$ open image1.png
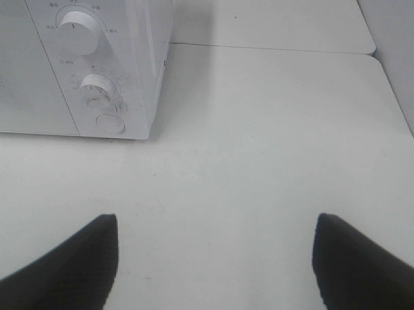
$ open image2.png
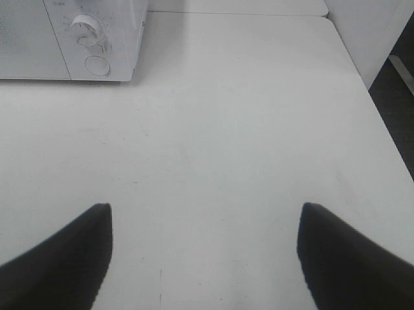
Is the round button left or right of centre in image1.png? left
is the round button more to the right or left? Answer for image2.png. left
